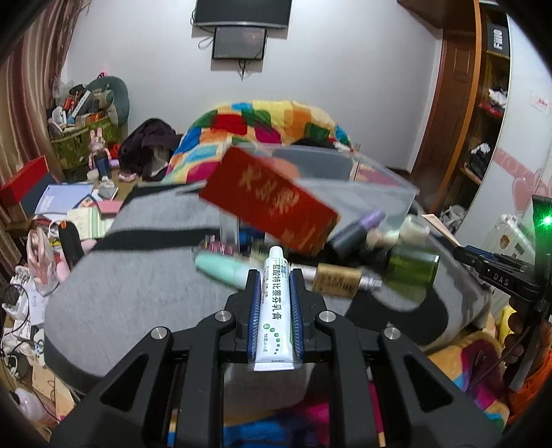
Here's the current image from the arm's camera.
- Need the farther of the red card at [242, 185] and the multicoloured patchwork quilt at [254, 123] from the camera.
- the multicoloured patchwork quilt
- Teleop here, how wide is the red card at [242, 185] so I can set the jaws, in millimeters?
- approx. 51mm
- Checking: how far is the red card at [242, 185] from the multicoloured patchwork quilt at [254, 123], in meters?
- approx. 0.80m
